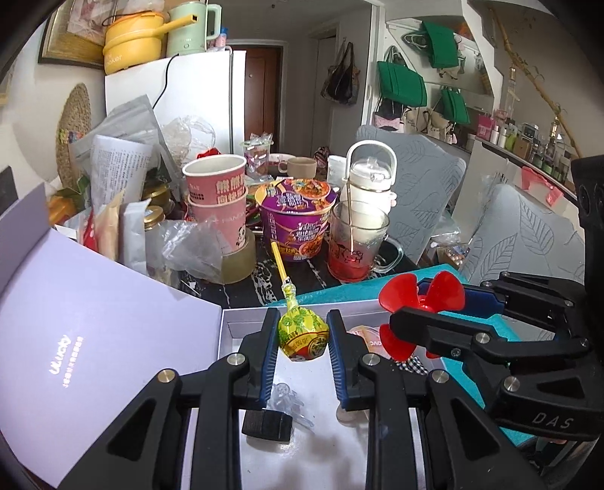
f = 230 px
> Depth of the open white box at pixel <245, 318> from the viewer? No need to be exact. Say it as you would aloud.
twenty-four centimetres
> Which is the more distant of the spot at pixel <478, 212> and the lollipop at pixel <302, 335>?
the spot at pixel <478, 212>
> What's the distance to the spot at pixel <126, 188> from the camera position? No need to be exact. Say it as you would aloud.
twenty-seven centimetres
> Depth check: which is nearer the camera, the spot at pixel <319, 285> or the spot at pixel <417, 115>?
the spot at pixel <319, 285>
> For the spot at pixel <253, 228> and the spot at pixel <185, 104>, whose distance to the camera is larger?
the spot at pixel <185, 104>
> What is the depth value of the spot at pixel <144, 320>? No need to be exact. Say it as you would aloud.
sixteen centimetres
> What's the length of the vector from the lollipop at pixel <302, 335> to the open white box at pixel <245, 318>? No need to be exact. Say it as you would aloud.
fifteen centimetres
